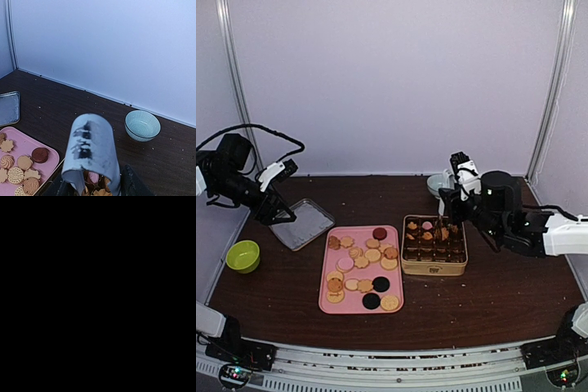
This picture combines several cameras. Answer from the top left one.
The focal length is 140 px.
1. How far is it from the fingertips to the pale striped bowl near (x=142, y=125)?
35.9 centimeters.
